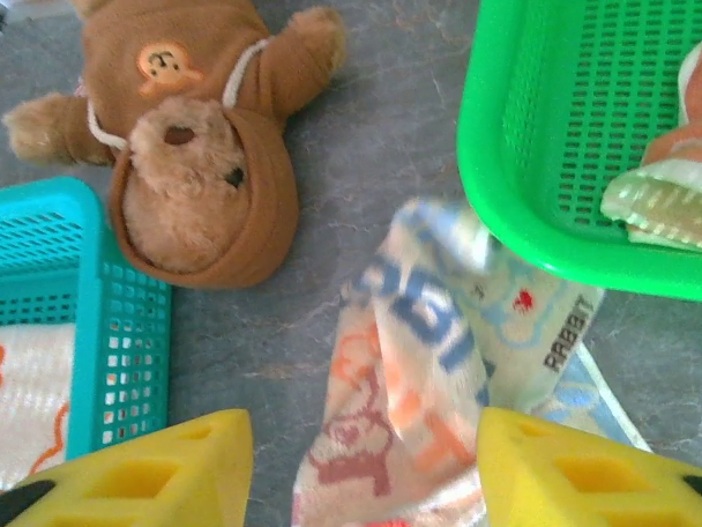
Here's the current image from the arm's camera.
| point (196, 253) distance from viewpoint | 25.3 centimetres |
| Euclidean distance the green basket at (497, 160) to point (396, 366) | 11.5 centimetres |
| the green basket at (497, 160) depth | 19.4 centimetres |
| spatial distance the orange towel at (681, 160) to point (326, 482) | 25.0 centimetres |
| point (685, 27) distance from point (196, 253) | 31.0 centimetres |
| range to the orange towel at (681, 160) | 20.8 centimetres |
